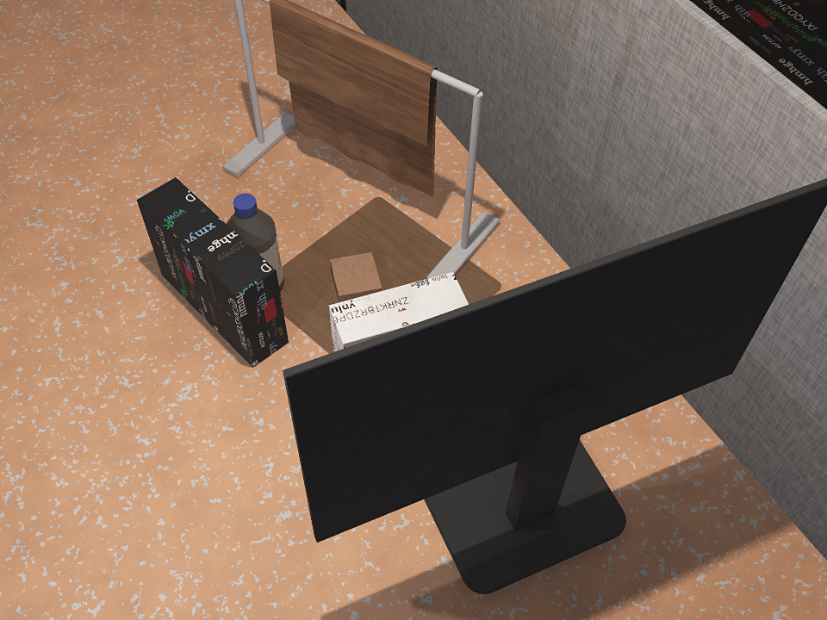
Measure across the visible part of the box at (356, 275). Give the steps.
Actual size ~ 6.5 cm
Edges: (333, 281), (376, 270)
Size in the image = sqrt((376 - 333)**2 + (281 - 270)**2) = 44 px
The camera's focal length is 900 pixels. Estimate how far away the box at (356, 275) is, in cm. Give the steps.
Depth = focal length * actual size / size in the image = 900 * 6.5 / 44 = 133.0 cm
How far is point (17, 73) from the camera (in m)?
1.605
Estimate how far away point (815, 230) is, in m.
1.241
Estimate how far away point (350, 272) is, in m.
1.312
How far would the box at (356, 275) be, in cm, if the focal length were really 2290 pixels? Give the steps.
Depth = focal length * actual size / size in the image = 2290 * 6.5 / 44 = 338.3 cm
